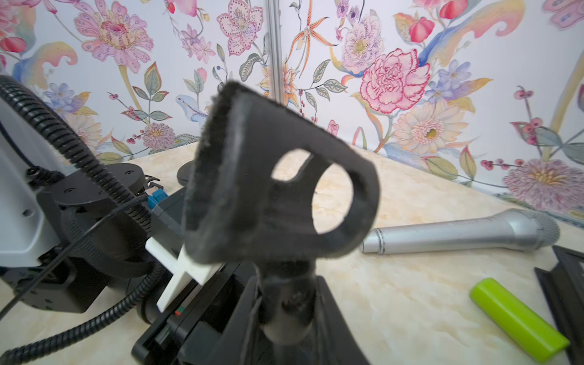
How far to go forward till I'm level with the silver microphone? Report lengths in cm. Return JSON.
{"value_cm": 13.5}
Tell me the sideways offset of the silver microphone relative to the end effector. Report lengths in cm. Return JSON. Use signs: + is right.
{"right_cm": 28.0}
